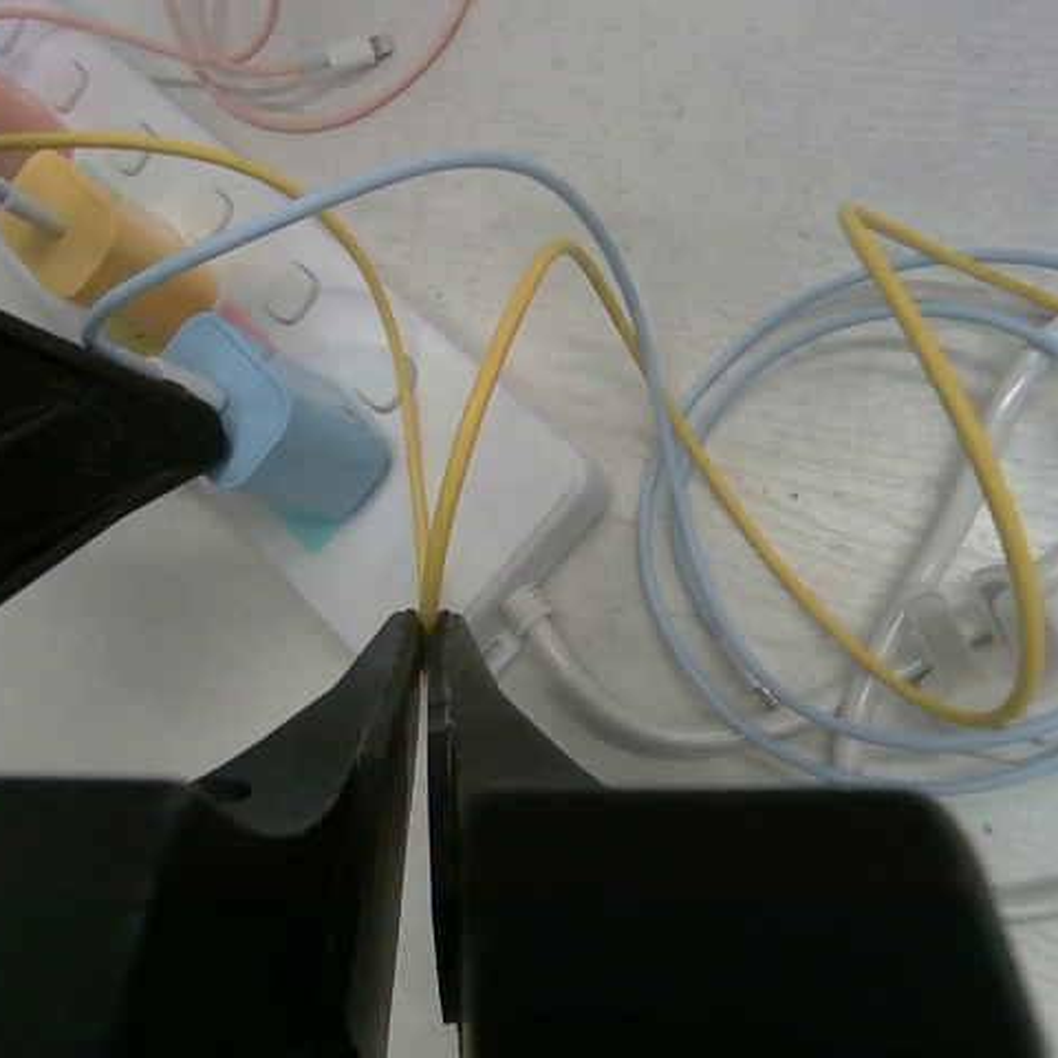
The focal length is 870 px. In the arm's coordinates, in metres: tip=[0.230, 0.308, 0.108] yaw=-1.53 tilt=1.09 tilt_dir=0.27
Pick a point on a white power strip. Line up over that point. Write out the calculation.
White power strip: at (534, 497)
Spot straight below the gripper: (429, 638)
Offset right in the image ≈ -0.001 m
Offset up in the image ≈ 0.036 m
Image right, in the arm's axes = (cos(yaw), sin(yaw)) = (cos(-1.53), sin(-1.53)) = (0.041, -0.999)
Image up, in the arm's axes = (-sin(yaw), cos(yaw)) = (0.999, 0.041)
Move = offset right × image right + offset up × image up = -0.001 × (0.041, -0.999) + 0.036 × (0.999, 0.041) = (0.036, 0.002) m
Target = tip + move = (0.230, 0.308) + (0.036, 0.002) = (0.266, 0.310) m
Distance to move = √(0.036² + 0.002²) = 0.036 m
Lined up before moving (within 0.02 m)? 0.036 ≥ 0.02, so no
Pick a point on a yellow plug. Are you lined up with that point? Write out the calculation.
Yellow plug: at (113, 241)
Spot straight below the gripper: (429, 638)
Offset right in the image ≈ -0.096 m
Offset up in the image ≈ 0.101 m
Image right, in the arm's axes = (cos(yaw), sin(yaw)) = (cos(-1.53), sin(-1.53)) = (0.041, -0.999)
Image up, in the arm's axes = (-sin(yaw), cos(yaw)) = (0.999, 0.041)
Move = offset right × image right + offset up × image up = -0.096 × (0.041, -0.999) + 0.101 × (0.999, 0.041) = (0.097, 0.100) m
Target = tip + move = (0.230, 0.308) + (0.097, 0.100) = (0.327, 0.408) m
Distance to move = √(0.097² + 0.100²) = 0.139 m
Lined up (within 0.02 m)? 0.139 ≥ 0.02, so no
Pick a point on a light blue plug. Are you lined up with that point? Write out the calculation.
Light blue plug: at (309, 452)
Spot straight below the gripper: (429, 638)
Offset right in the image ≈ -0.041 m
Offset up in the image ≈ 0.043 m
Image right, in the arm's axes = (cos(yaw), sin(yaw)) = (cos(-1.53), sin(-1.53)) = (0.041, -0.999)
Image up, in the arm's axes = (-sin(yaw), cos(yaw)) = (0.999, 0.041)
Move = offset right × image right + offset up × image up = -0.041 × (0.041, -0.999) + 0.043 × (0.999, 0.041) = (0.041, 0.043) m
Target = tip + move = (0.230, 0.308) + (0.041, 0.043) = (0.271, 0.351) m
Distance to move = √(0.041² + 0.043²) = 0.059 m
Lined up (within 0.02 m)? 0.059 ≥ 0.02, so no
